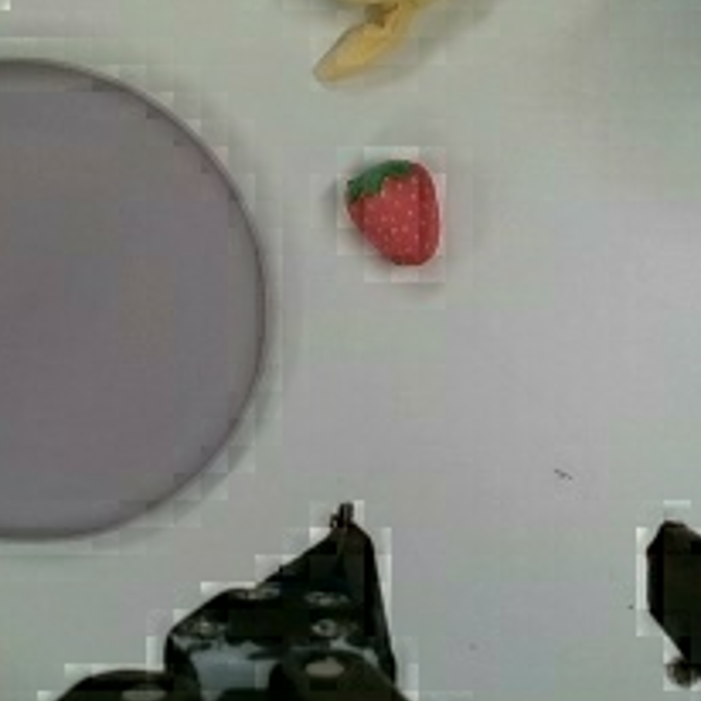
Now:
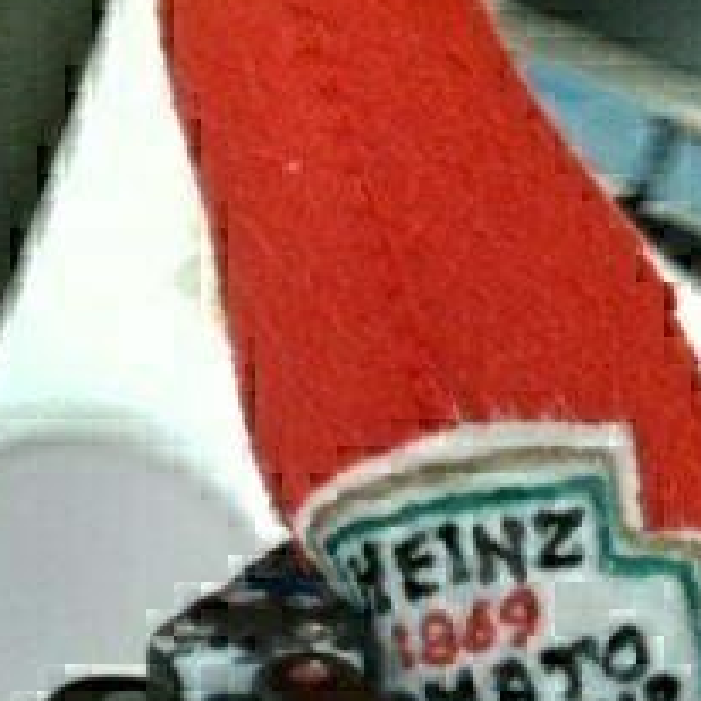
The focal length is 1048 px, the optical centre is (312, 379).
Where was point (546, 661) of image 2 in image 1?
out of view
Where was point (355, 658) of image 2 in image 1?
on the gripper
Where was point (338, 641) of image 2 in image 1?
on the gripper
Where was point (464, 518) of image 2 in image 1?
out of view
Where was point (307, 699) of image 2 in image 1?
on the gripper
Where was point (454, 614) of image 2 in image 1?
out of view
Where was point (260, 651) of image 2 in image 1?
on the gripper
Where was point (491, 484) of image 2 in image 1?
out of view
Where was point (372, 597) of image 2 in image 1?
moved
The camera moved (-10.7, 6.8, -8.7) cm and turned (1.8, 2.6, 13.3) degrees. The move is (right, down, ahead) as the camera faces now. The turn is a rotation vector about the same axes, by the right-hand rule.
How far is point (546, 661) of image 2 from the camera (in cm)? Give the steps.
Match in image 1: out of view, so can't triangulate
Depth ≈ 12.7 cm
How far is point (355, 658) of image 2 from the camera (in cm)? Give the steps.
Match in image 1: it moves with the camera, so can't triangulate
Depth ≈ 11.7 cm
